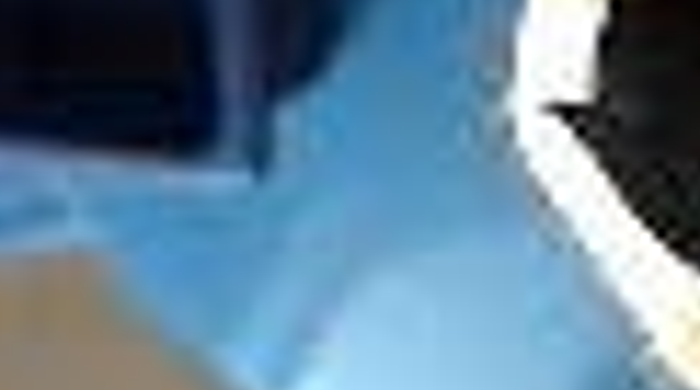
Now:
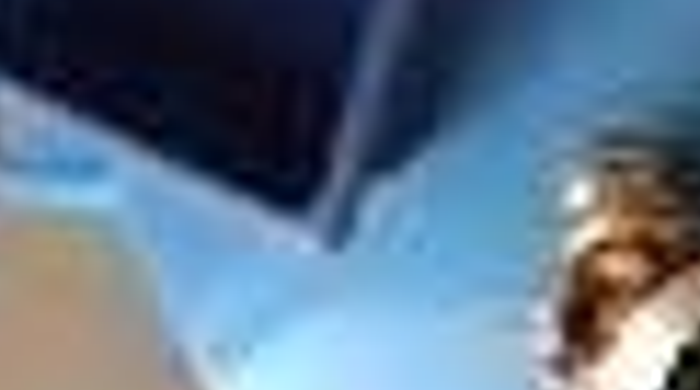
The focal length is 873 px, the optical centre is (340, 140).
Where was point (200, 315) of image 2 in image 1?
[190, 305]
